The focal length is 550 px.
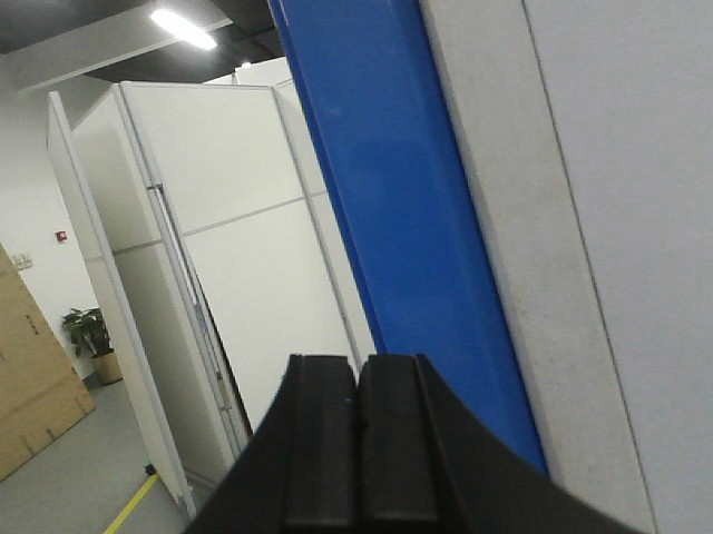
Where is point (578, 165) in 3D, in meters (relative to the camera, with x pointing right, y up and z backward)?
(0.081, 0.031, -0.201)

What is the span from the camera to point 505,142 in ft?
0.646

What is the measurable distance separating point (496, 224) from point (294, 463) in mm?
141

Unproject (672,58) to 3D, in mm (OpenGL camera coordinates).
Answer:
(131, 79, -228)

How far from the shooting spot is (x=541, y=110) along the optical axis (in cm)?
19.2

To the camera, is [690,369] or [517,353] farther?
[690,369]

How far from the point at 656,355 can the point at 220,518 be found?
25.6 centimetres

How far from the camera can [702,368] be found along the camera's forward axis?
0.872 feet

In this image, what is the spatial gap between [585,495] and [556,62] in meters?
0.247

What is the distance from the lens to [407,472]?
0.083 meters

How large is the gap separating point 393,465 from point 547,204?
0.460ft

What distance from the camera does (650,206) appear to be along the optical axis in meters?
0.241

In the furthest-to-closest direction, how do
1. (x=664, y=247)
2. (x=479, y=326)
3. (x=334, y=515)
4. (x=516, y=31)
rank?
(x=664, y=247)
(x=479, y=326)
(x=516, y=31)
(x=334, y=515)

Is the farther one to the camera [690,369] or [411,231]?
[690,369]

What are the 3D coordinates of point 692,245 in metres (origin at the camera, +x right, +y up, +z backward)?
(0.151, 0.002, -0.248)

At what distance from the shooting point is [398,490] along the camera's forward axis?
0.080 metres

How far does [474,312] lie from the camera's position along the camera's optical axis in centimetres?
21.4

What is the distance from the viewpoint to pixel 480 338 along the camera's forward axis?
216 millimetres

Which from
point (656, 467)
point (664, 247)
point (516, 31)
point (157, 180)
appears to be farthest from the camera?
point (157, 180)

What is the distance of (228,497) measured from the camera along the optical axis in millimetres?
79

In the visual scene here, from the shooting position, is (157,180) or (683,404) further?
(157,180)

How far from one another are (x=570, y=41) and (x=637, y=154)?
68mm

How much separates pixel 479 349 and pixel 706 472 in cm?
13.0
